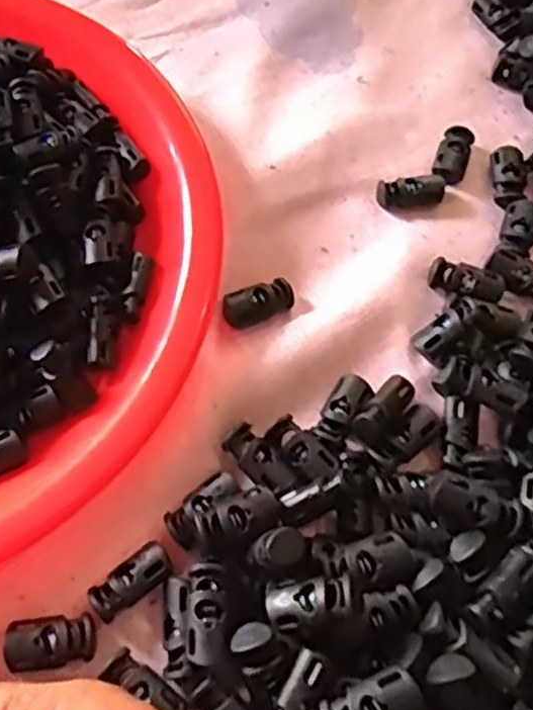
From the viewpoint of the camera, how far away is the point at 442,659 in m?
0.225

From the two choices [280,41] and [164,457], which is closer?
[164,457]

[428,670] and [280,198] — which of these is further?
[280,198]

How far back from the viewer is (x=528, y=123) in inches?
13.20

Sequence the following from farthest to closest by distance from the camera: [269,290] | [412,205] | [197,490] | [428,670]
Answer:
[412,205], [269,290], [197,490], [428,670]

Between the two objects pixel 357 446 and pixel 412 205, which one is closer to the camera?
pixel 357 446

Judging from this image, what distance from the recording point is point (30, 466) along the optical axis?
245 millimetres

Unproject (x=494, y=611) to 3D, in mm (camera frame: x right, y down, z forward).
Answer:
(66, 74, 237)

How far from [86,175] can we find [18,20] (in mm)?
93

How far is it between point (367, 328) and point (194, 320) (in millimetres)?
69

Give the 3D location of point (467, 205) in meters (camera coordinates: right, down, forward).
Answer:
(0.087, -0.065, 0.314)

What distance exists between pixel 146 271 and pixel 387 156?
0.125m

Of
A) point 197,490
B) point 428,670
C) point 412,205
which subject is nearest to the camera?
point 428,670

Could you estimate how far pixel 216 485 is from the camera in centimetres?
25.1

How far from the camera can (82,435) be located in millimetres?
247

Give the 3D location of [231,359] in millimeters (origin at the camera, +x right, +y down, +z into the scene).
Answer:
(-14, 1, 271)

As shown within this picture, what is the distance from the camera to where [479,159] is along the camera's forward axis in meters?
0.320

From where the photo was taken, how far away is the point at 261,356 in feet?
0.891

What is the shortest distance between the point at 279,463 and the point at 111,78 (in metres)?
0.177

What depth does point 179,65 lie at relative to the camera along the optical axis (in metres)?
0.330

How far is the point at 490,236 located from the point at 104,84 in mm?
178

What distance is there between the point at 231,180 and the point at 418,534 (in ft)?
0.499

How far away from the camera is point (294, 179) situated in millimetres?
305
